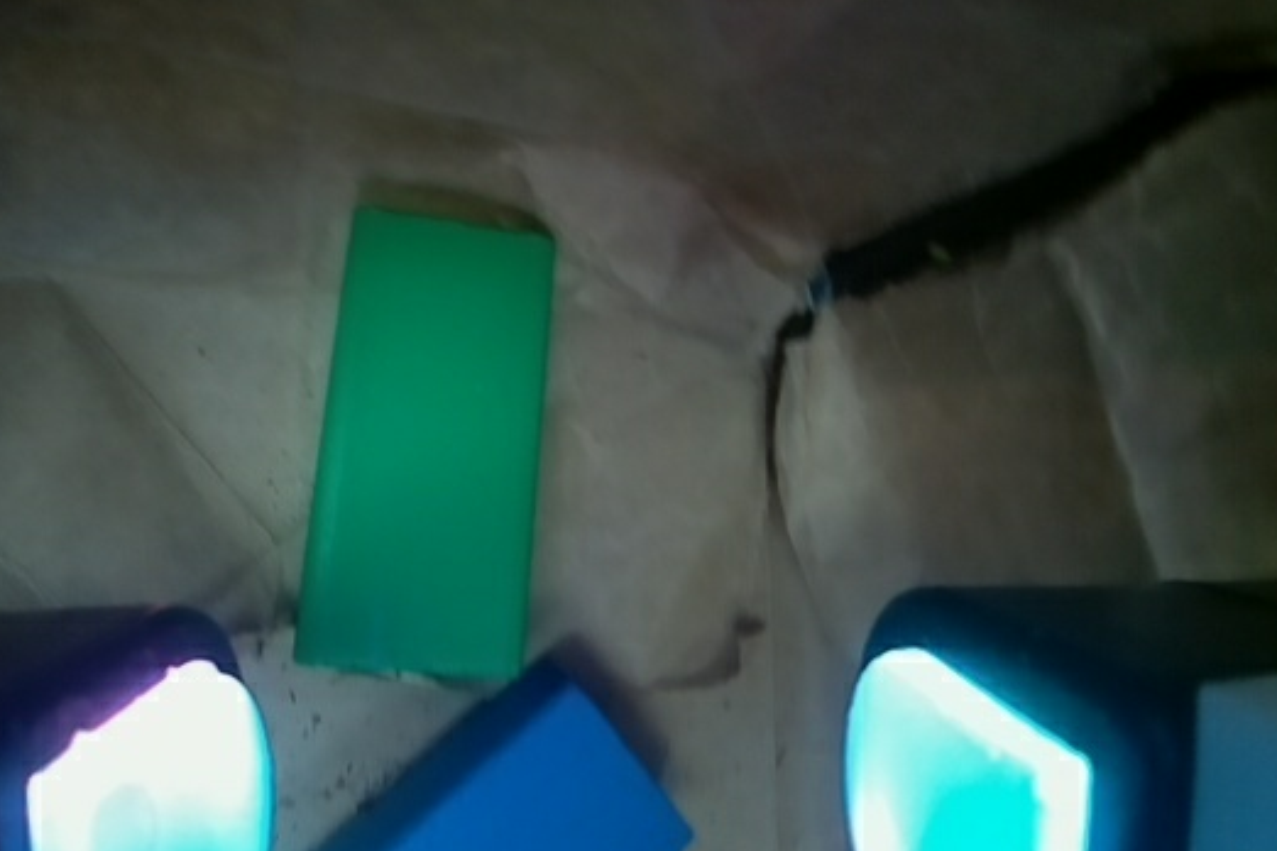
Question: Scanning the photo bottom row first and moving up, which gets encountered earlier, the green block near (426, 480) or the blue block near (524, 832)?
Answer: The blue block

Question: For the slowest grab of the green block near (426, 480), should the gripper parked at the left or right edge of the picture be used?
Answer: Right

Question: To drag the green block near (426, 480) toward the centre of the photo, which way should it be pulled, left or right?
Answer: Right

